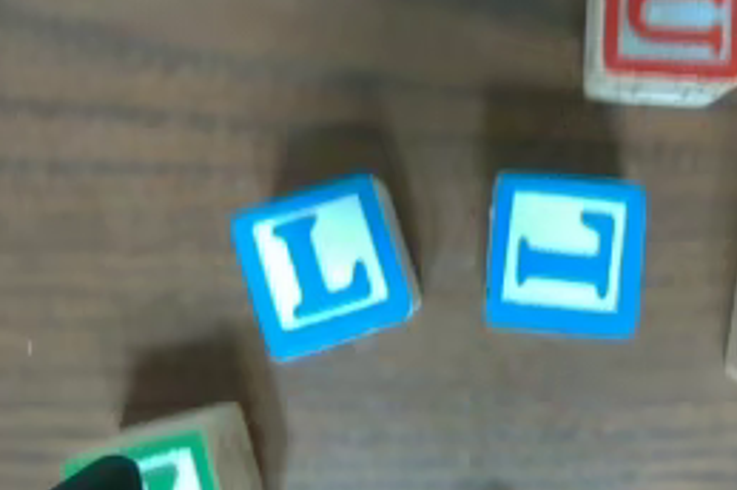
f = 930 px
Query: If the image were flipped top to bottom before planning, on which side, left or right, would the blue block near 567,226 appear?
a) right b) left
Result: a) right
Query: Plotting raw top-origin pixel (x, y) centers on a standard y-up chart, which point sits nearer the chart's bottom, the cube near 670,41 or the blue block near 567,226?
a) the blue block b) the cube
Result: b) the cube
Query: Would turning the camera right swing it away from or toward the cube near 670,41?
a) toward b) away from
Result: a) toward
